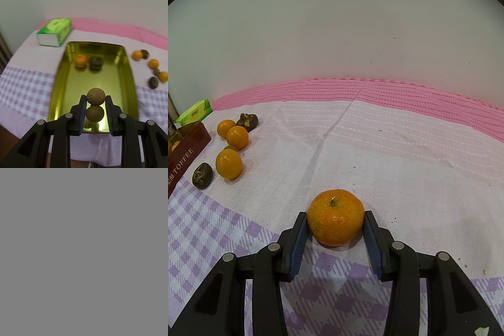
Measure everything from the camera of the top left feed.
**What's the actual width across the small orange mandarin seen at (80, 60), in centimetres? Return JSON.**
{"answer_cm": 4.3}

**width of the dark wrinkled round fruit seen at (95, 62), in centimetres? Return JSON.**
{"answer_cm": 4.4}

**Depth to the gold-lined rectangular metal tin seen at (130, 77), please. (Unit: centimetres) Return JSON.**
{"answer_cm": 25.0}

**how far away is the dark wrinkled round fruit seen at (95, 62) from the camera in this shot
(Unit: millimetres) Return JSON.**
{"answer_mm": 289}

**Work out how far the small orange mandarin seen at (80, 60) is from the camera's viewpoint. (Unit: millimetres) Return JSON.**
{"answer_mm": 286}

